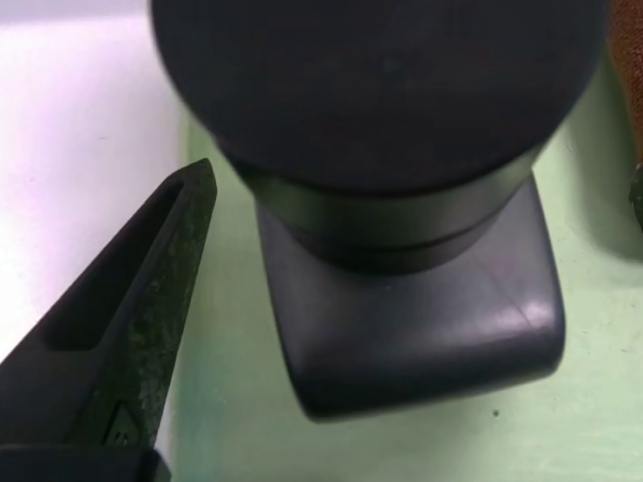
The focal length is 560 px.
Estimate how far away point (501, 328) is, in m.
0.064
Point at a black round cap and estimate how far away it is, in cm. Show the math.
Location: (380, 7)
Endpoints: (156, 37), (603, 37)
Span in pixels = 603 - 156 = 447 px
Physical span ≈ 2.9 cm
Distance from the camera = focal length * physical span / span in pixels = 560 * 2.9 / 447 = 3.6 cm
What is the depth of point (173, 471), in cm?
15.4
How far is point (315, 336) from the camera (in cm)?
6.4
